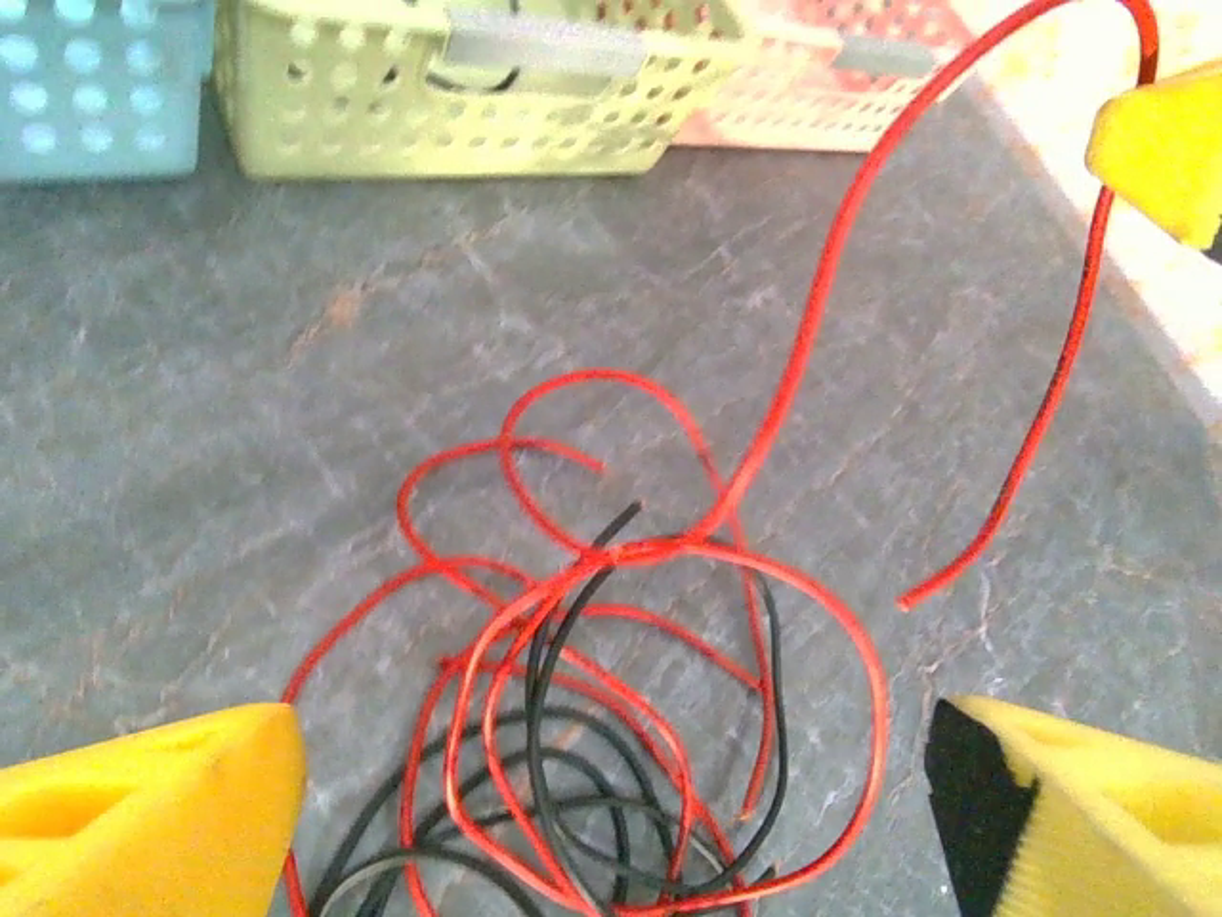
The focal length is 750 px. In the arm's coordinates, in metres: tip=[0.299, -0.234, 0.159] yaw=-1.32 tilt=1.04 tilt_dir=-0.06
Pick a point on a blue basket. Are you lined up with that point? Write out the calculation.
Blue basket: pixel (104, 77)
Where the gripper would land if lowered straight down: (377, 818)
Offset right in the picture ≈ -0.116 m
Offset up in the picture ≈ 0.185 m
Picture right, in the arm's axes = (cos(yaw), sin(yaw)) = (cos(-1.32), sin(-1.32)) = (0.248, -0.969)
Picture up, in the arm's axes = (-sin(yaw), cos(yaw)) = (0.969, 0.248)
Move = offset right × picture right + offset up × picture up = -0.116 × (0.248, -0.969) + 0.185 × (0.969, 0.248) = (0.150, 0.158) m
New position = tip + move = (0.299, -0.234) + (0.150, 0.158) = (0.449, -0.076) m
Distance to move = √(0.150² + 0.158²) = 0.218 m
Lined up (within 0.02 m)? 0.218 ≥ 0.02, so no
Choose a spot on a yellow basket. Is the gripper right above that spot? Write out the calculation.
Yellow basket: pixel (358, 86)
Where the gripper would land if lowered straight down: (377, 818)
Offset right in the picture ≈ -0.050 m
Offset up in the picture ≈ 0.217 m
Picture right, in the arm's axes = (cos(yaw), sin(yaw)) = (cos(-1.32), sin(-1.32)) = (0.248, -0.969)
Picture up, in the arm's axes = (-sin(yaw), cos(yaw)) = (0.969, 0.248)
Move = offset right × picture right + offset up × picture up = -0.050 × (0.248, -0.969) + 0.217 × (0.969, 0.248) = (0.198, 0.102) m
New position = tip + move = (0.299, -0.234) + (0.198, 0.102) = (0.497, -0.132) m
Distance to move = √(0.198² + 0.102²) = 0.223 m
Lined up (within 0.02 m)? 0.223 ≥ 0.02, so no
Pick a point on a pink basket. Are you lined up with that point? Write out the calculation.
Pink basket: pixel (837, 65)
Where the gripper would land if lowered straight down: (377, 818)
Offset right in the picture ≈ 0.156 m
Offset up in the picture ≈ 0.330 m
Picture right, in the arm's axes = (cos(yaw), sin(yaw)) = (cos(-1.32), sin(-1.32)) = (0.248, -0.969)
Picture up, in the arm's axes = (-sin(yaw), cos(yaw)) = (0.969, 0.248)
Move = offset right × picture right + offset up × picture up = 0.156 × (0.248, -0.969) + 0.330 × (0.969, 0.248) = (0.358, -0.069) m
New position = tip + move = (0.299, -0.234) + (0.358, -0.069) = (0.657, -0.303) m
Distance to move = √(0.358² + (-0.069)²) = 0.365 m
Lined up (within 0.02 m)? 0.365 ≥ 0.02, so no
